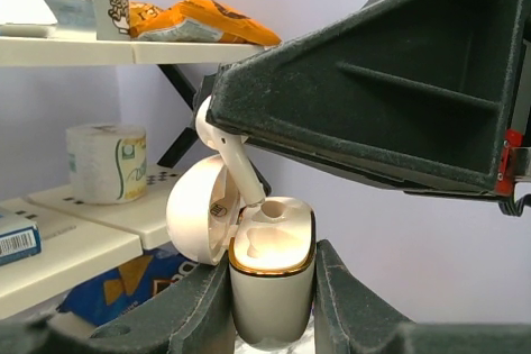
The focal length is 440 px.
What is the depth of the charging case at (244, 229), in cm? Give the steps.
Real size ≈ 5.1 cm
Edges: (196, 164), (309, 317)
Size in pixels = √((309 - 196)² + (317 - 164)²) = 190 px
Depth = focal length · real size / size in pixels = 440 · 5.1 / 190 = 11.8 cm
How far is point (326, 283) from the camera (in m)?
0.103
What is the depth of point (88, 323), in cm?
67.1
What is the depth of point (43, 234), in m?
0.481
